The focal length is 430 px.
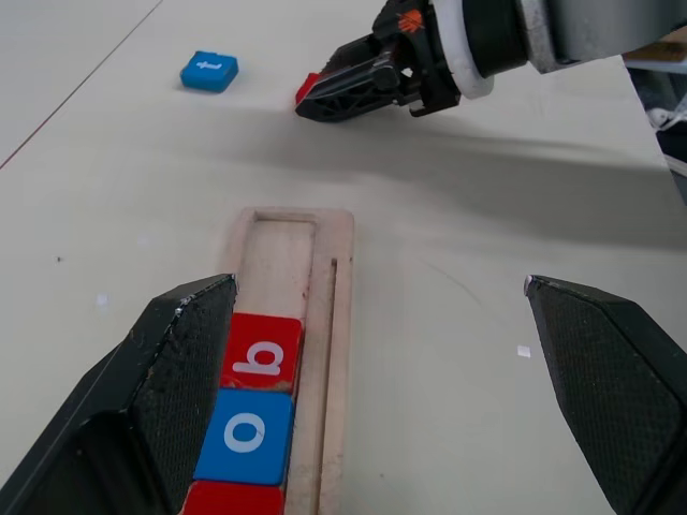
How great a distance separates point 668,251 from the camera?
21.4 centimetres

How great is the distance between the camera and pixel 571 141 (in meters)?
0.268

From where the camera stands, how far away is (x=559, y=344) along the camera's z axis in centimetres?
8.9

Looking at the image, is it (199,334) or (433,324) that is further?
(433,324)

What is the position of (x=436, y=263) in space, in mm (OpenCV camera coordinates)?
(45, 2, 205)

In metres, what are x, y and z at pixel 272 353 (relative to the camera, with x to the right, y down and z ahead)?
(-0.028, 0.037, 0.165)

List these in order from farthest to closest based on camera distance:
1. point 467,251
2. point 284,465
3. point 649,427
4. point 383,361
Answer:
1. point 467,251
2. point 383,361
3. point 284,465
4. point 649,427

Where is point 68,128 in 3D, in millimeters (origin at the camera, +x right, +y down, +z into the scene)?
(-171, -81, 260)

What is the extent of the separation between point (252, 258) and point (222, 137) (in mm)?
98

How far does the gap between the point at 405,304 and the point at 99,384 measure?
0.474 feet

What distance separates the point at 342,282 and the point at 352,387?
48 millimetres

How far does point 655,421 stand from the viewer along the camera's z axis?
0.061 meters

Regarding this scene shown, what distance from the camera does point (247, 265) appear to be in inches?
7.83

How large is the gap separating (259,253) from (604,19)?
0.596 feet

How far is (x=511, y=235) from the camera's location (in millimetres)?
217

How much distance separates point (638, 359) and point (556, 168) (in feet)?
0.702

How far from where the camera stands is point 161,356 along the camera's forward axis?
6.5cm

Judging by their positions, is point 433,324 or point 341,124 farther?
point 341,124

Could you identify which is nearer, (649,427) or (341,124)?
(649,427)

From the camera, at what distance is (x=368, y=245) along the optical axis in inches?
8.28

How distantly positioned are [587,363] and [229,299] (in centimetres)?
7.5

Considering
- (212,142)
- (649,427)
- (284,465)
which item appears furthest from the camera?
(212,142)

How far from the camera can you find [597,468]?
0.249 feet
